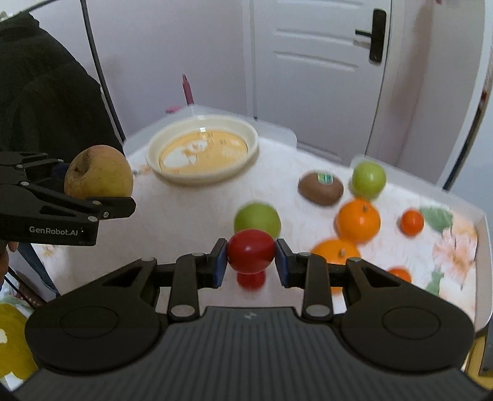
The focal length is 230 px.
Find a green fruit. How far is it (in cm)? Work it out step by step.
Pixel: (259, 216)
Edges: (235, 215), (280, 222)
Size in the image = √((280 − 235)² + (222 − 215)²) = 46 px
Actual size ≈ 5.1 cm
Distance from the camera = focal length × actual size / size in the image = 230 × 5.1 / 46 = 25.5 cm
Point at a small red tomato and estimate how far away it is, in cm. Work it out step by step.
Pixel: (250, 250)
Edges: (251, 229), (251, 274)
Size in the image = 274 − 229 = 45 px
Actual size ≈ 2.7 cm
Distance from the camera = focal length × actual size / size in the image = 230 × 2.7 / 45 = 13.8 cm
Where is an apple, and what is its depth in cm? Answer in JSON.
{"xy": [100, 170], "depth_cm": 16.4}
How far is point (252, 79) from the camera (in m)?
1.352
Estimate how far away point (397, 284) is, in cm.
6.4
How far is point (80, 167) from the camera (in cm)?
16.8
